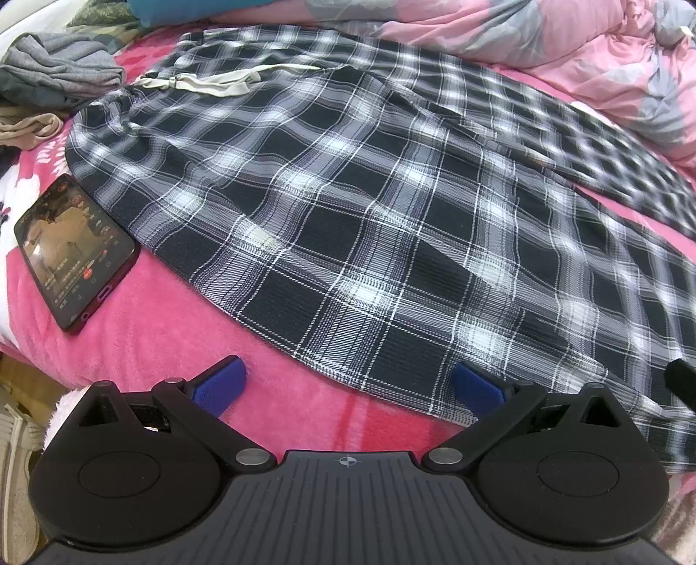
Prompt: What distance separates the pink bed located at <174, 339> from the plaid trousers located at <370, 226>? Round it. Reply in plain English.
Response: The pink bed located at <174, 339> and the plaid trousers located at <370, 226> are 13 centimeters apart.

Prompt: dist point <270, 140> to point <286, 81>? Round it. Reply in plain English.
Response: The distance of point <270, 140> from point <286, 81> is about 10 centimeters.

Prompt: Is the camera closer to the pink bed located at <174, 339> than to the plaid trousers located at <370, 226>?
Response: yes

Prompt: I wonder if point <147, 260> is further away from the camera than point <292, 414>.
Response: yes

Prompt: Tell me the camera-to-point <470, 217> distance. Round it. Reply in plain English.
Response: From where the picture was taken, point <470, 217> is about 20 centimeters away.

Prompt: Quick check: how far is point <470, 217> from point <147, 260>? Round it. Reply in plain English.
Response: Straight-line distance, point <470, 217> to point <147, 260>: 21 centimeters.

